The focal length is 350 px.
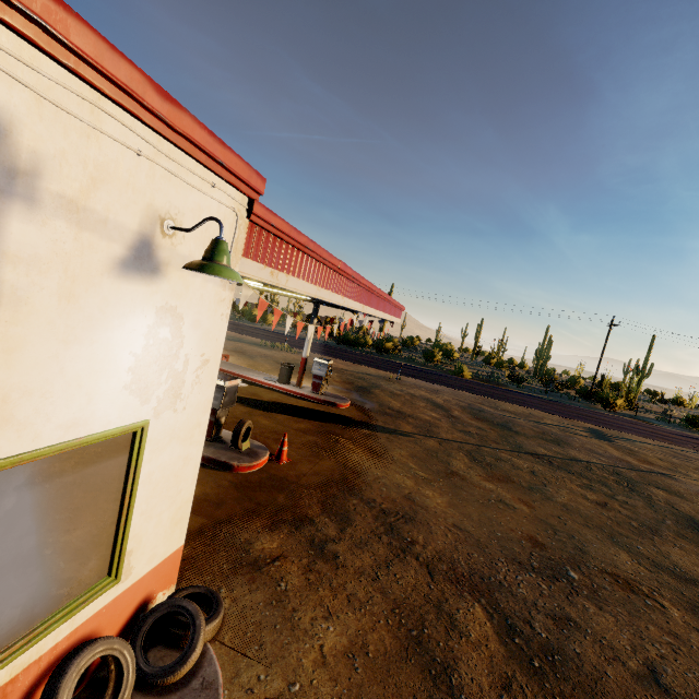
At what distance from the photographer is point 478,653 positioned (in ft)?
14.7

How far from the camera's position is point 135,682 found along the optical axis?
3330 millimetres

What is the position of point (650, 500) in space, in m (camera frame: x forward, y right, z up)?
(11.09, 9.55, -4.80)

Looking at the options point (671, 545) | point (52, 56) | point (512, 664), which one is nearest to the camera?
point (52, 56)

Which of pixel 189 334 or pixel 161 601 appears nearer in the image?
pixel 189 334

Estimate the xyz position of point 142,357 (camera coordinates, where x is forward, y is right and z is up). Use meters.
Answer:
(2.89, -1.71, -0.07)

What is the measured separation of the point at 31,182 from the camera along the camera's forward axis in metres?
1.90

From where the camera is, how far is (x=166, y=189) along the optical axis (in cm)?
271

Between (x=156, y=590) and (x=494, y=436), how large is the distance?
14.1 meters

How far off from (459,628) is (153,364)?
5207 mm

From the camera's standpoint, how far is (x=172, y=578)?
4.08 m

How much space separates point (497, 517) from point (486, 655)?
413 cm

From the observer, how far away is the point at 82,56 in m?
1.90

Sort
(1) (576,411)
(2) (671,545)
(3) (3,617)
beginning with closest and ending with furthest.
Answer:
(3) (3,617) < (2) (671,545) < (1) (576,411)

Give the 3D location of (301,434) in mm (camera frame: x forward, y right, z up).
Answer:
(10656, -1449, -2581)

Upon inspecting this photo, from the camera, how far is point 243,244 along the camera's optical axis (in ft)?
12.4

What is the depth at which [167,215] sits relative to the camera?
2779 mm

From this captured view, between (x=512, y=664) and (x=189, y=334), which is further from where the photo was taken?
(x=512, y=664)

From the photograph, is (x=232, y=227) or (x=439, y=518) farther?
(x=439, y=518)

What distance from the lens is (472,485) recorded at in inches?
381

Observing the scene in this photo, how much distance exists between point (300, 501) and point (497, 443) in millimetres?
9980

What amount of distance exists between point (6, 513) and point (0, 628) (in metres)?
0.89

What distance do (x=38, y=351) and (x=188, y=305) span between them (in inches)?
49.1
